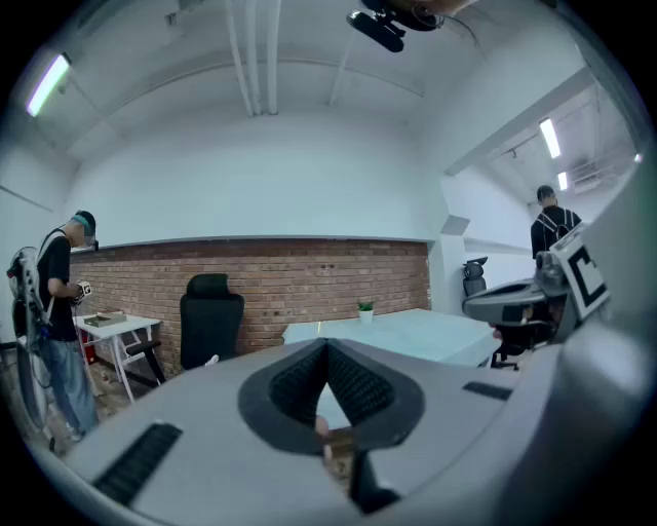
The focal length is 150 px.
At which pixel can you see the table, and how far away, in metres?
[411,330], 0.827 metres

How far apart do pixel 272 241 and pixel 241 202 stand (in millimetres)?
381

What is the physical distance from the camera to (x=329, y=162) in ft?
3.979

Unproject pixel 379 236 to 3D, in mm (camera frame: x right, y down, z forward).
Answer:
(417, -209, 1230)

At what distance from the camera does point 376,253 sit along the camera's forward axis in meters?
1.356

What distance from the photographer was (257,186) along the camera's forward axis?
1065 mm

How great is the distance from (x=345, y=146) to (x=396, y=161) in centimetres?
56.7

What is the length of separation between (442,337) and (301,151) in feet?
5.496

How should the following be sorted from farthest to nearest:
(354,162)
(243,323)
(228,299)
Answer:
1. (354,162)
2. (243,323)
3. (228,299)

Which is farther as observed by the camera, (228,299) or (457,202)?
(457,202)

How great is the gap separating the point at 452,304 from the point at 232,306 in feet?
6.125

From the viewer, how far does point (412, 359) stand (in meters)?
0.064

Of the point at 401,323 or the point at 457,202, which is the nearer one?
the point at 401,323

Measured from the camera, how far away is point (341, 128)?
131.0 centimetres

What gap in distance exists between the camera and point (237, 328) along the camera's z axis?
860 millimetres

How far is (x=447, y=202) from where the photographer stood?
1215 mm

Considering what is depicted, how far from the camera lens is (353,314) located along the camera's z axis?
48.70 inches

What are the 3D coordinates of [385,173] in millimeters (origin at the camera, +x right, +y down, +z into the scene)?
(548, -859, 1325)
